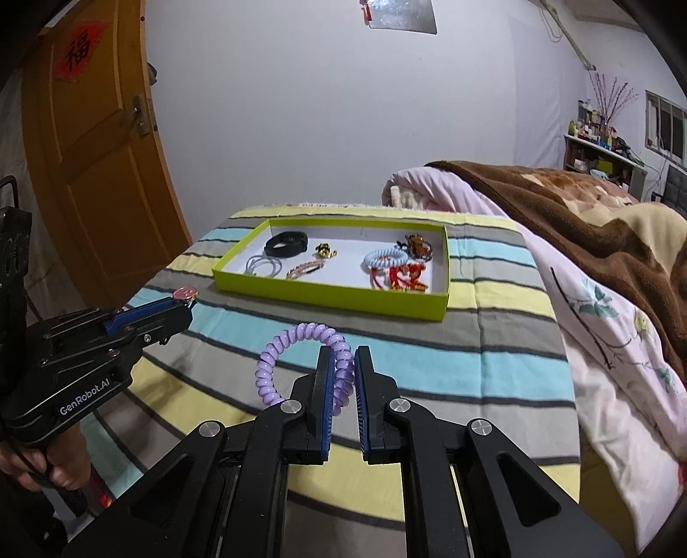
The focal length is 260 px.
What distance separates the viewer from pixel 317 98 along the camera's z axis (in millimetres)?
1043

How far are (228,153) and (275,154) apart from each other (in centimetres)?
24.5

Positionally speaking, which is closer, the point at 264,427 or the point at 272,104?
the point at 264,427

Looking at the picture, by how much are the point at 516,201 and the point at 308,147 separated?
3.372 feet

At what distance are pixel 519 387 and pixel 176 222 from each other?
1.19 m

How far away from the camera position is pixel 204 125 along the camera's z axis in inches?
39.44

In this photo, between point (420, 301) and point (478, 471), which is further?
point (420, 301)

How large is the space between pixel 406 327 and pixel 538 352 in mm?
133

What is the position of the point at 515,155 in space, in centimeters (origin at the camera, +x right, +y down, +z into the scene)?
(121.2, -92.3, 137.1)

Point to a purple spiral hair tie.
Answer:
[296, 339]

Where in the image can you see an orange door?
(95, 163)

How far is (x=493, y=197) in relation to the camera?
534 millimetres

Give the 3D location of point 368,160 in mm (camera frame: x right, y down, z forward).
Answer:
(143, -680, 1285)

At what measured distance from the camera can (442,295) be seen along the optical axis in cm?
22.4

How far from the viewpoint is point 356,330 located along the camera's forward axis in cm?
24.9

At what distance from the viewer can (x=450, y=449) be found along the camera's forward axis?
2.48 inches

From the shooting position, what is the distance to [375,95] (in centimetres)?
107.0

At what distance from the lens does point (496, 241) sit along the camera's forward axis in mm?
342

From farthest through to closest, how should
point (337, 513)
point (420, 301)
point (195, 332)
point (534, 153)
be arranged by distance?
point (534, 153) > point (195, 332) > point (420, 301) > point (337, 513)
